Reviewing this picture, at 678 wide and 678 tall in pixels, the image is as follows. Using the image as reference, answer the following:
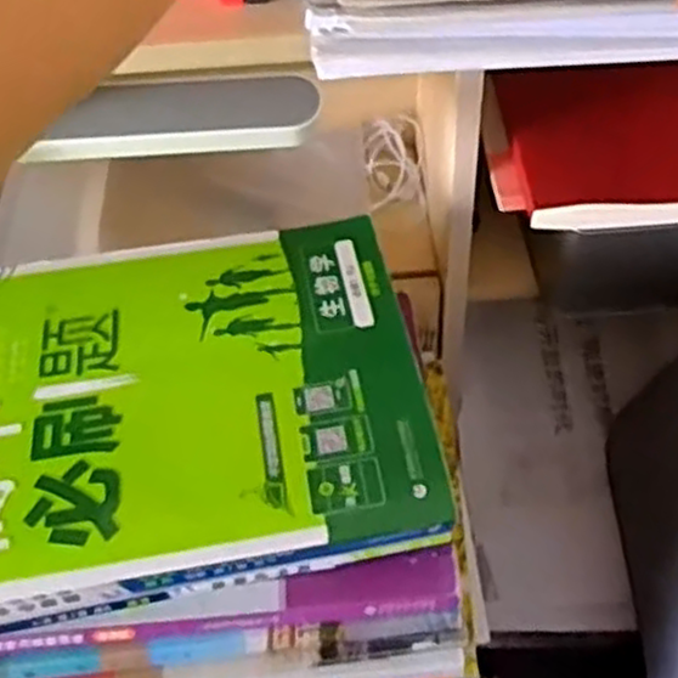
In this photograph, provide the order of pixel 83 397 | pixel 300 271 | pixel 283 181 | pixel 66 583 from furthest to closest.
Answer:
pixel 283 181, pixel 300 271, pixel 83 397, pixel 66 583

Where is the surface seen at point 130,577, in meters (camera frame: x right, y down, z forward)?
(-0.092, 0.104, 0.403)

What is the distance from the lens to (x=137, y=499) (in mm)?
418

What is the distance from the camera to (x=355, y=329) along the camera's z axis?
481 millimetres

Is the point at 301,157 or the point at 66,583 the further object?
the point at 301,157

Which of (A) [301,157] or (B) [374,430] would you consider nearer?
(B) [374,430]

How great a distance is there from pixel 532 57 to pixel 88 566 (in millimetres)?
309

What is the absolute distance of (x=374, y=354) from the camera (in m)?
0.469

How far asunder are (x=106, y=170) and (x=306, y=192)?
153 millimetres

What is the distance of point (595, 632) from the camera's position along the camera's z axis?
0.695 metres

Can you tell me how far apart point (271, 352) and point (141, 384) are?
0.069 meters

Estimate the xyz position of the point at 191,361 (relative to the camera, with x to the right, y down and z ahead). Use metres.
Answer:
(-0.078, 0.011, 0.472)

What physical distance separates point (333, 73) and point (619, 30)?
5.18 inches

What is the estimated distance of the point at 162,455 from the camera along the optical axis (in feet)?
1.424

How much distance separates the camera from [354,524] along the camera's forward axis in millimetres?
414

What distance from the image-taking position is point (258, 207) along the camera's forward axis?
26.35 inches

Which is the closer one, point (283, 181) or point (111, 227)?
point (111, 227)

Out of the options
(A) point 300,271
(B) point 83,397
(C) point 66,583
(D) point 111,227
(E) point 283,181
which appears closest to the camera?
(C) point 66,583

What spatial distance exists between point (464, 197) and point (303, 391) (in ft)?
0.608

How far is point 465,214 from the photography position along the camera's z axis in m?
0.567

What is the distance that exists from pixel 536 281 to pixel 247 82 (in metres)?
0.277

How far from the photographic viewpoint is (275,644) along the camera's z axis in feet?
1.530

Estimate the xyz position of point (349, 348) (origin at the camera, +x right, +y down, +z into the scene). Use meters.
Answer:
(0.006, 0.004, 0.473)
